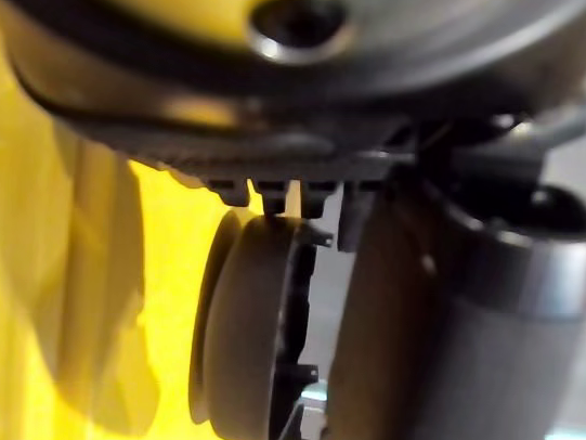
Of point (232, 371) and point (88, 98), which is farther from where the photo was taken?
point (232, 371)

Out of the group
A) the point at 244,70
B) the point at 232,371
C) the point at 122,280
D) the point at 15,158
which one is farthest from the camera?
the point at 232,371

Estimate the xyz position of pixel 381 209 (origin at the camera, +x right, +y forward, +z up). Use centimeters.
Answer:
(1.6, 6.1, 0.2)

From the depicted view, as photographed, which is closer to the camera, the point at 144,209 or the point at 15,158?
the point at 15,158

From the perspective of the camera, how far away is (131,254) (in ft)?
0.353

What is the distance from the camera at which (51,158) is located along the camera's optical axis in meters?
0.081

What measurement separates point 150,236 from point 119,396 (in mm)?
55

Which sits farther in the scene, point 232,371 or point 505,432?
point 232,371

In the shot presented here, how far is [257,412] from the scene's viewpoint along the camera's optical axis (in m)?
0.161

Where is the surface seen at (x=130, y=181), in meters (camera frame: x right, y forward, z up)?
(-0.051, 0.104, 0.012)

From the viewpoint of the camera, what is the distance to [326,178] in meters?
0.076

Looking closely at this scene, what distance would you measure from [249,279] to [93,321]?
77 mm

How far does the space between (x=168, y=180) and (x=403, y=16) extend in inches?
3.97

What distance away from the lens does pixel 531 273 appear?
0.044 m

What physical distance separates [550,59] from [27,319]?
115 millimetres

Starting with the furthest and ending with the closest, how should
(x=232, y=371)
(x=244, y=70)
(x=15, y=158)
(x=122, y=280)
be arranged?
(x=232, y=371)
(x=122, y=280)
(x=15, y=158)
(x=244, y=70)

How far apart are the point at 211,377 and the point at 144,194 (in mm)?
105

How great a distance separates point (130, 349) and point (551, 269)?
11.9cm

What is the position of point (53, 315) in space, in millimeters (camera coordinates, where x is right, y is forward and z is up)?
(-61, 82, -25)

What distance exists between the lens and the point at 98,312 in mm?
95

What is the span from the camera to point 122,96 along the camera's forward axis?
4.8 centimetres

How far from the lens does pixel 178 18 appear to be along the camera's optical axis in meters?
0.044

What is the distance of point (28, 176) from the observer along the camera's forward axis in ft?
0.255
